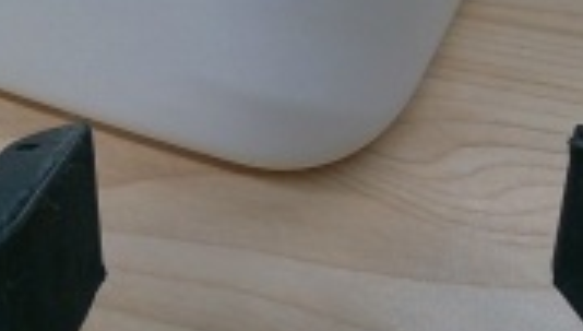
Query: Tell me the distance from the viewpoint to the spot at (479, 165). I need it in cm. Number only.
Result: 17.4
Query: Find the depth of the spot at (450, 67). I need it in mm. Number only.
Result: 194
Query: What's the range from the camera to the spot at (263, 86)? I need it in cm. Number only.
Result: 14.4
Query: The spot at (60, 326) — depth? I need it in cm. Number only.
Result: 8.7
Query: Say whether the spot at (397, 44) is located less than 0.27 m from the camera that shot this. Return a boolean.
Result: True
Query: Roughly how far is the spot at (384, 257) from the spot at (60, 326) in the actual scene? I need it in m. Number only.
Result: 0.090
